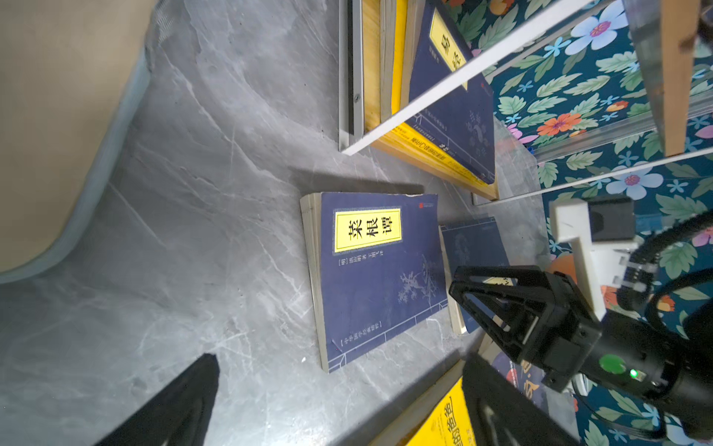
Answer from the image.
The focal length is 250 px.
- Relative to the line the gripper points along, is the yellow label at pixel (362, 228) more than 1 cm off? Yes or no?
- Yes
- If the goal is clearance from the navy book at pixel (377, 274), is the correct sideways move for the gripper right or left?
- Left
